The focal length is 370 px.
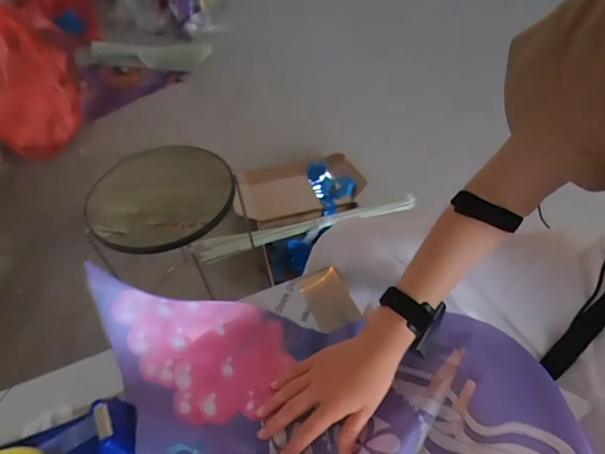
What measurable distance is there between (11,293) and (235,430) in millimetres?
1023

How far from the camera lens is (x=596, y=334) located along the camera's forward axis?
42.5cm

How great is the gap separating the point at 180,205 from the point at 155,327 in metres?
0.32

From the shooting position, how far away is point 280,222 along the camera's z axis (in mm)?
1218

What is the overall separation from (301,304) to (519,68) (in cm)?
37.8

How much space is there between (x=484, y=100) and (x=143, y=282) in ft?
3.15

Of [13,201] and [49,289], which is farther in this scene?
[13,201]

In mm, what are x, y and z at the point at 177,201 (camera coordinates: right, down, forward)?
(-248, -50, 738)

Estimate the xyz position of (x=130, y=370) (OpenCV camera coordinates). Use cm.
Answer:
(-21.0, 17.5, 45.7)

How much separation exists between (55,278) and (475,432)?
1235 mm

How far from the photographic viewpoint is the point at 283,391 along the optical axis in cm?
42.9

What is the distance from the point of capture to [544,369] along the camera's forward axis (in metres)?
0.46

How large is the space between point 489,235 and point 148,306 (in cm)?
41.5

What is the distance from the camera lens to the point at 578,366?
439mm

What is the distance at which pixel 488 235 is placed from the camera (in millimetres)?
430

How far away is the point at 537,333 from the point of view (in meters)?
0.46

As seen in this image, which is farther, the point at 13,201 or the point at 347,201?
the point at 13,201

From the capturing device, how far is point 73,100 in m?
1.85

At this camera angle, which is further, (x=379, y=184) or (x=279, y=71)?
(x=379, y=184)

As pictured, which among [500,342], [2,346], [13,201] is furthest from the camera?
[13,201]

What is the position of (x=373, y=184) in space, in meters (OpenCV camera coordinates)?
(0.240, -0.145, 1.270)

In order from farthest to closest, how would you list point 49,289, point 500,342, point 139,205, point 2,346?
point 49,289 > point 2,346 > point 139,205 > point 500,342

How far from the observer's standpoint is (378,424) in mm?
418
